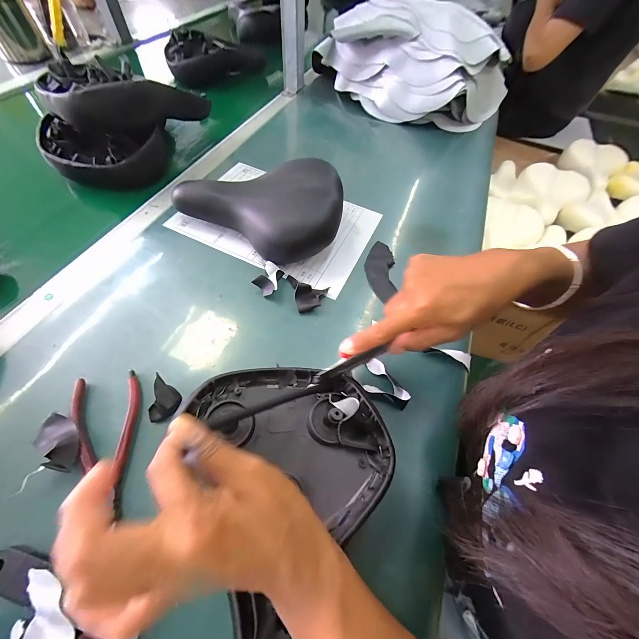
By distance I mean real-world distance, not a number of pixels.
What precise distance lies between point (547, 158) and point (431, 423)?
1.29 meters

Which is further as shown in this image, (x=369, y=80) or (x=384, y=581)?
(x=369, y=80)

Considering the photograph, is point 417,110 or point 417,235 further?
point 417,110

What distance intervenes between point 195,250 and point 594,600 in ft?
1.56

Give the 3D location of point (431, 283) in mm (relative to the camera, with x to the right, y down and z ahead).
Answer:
(89, -28, 221)

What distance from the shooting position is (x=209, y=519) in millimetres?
138

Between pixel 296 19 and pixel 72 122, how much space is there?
51.1 centimetres

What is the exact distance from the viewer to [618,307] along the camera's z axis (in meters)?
0.16

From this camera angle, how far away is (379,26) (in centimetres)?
61.8

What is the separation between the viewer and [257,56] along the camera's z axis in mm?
770

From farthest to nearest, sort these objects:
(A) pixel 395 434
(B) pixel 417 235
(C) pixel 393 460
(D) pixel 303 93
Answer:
(D) pixel 303 93, (B) pixel 417 235, (A) pixel 395 434, (C) pixel 393 460

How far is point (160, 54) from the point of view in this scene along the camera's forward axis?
32.10 inches

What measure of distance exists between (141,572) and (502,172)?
116.7 cm

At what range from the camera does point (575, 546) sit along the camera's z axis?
12.5cm

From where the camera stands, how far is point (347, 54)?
2.265 ft

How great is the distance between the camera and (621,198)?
876 mm

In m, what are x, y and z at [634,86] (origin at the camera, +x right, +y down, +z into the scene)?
(1.954, -1.444, 1.731)

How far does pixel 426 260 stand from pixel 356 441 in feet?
0.55

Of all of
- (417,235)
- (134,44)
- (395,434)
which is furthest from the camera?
(134,44)

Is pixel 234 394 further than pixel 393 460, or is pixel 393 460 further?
pixel 234 394

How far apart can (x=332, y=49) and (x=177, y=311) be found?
75.0cm

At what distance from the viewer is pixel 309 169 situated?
16.51 inches

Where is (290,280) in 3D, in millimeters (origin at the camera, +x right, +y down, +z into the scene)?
(-41, -55, 393)
